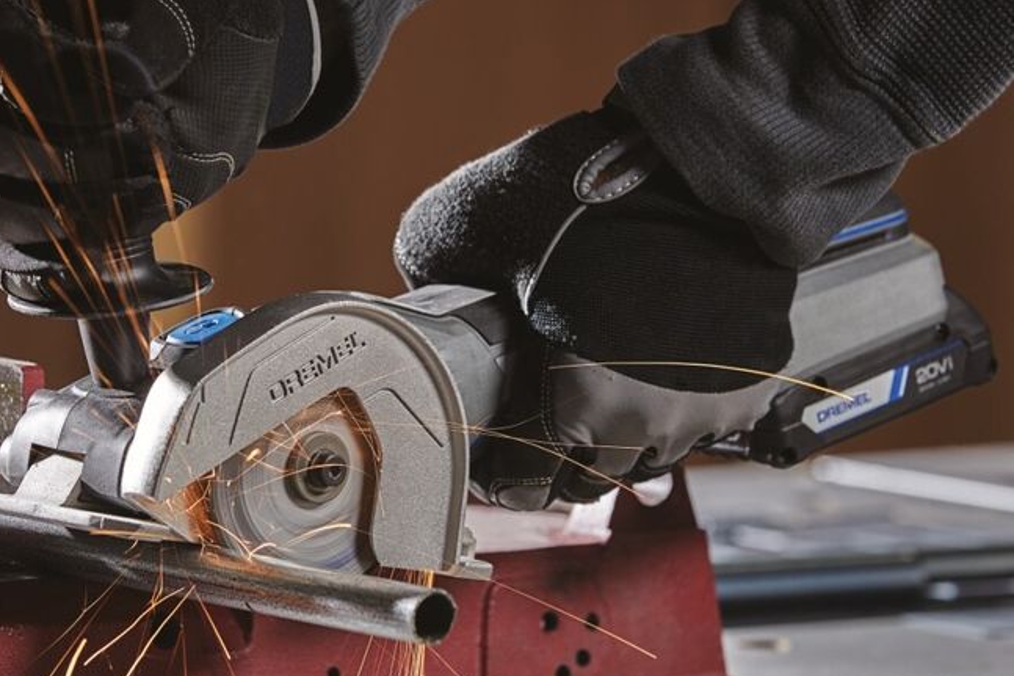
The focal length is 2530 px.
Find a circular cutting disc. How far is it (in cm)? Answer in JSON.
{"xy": [301, 493], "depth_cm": 78.1}
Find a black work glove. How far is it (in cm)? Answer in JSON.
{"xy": [602, 306], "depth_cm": 85.1}
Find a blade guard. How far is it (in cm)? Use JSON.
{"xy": [290, 385], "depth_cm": 76.4}
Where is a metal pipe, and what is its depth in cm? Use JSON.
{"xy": [229, 579], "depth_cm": 74.5}
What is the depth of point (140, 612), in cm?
80.1
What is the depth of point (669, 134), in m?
0.855
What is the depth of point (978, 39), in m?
0.834
